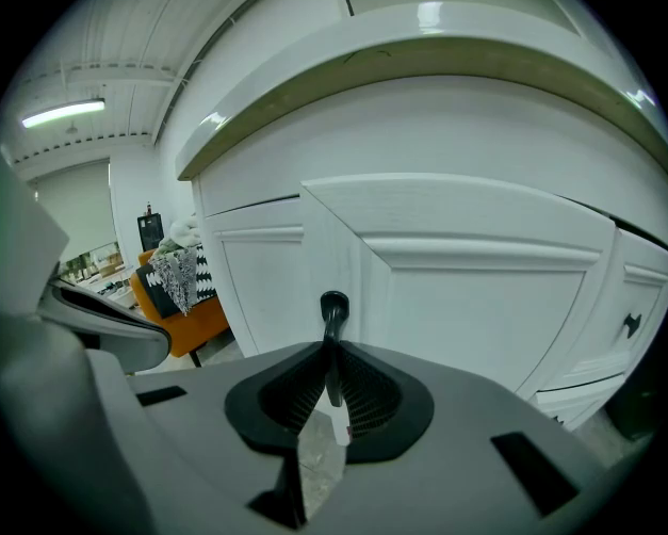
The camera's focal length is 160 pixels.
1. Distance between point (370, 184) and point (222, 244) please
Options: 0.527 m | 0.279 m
0.279 m
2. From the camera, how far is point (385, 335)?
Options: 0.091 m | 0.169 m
0.169 m
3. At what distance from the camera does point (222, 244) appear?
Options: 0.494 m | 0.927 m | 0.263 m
0.263 m
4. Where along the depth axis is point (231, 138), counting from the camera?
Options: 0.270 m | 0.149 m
0.149 m
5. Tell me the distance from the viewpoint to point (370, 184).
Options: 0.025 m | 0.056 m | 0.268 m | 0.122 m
0.122 m
